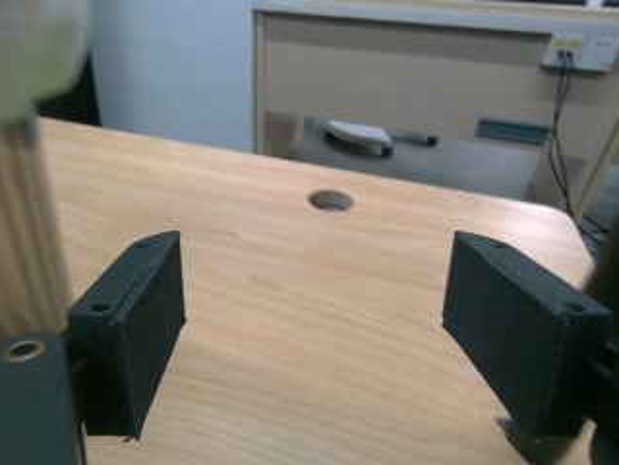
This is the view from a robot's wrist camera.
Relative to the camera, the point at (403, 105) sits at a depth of 1.47 m.
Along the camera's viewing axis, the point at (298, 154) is 2.05 m out.
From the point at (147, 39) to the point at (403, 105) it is 1.01 m.
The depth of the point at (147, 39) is 1.60 m.
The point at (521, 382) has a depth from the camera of 0.08 m.
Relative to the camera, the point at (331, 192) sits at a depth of 0.48 m.
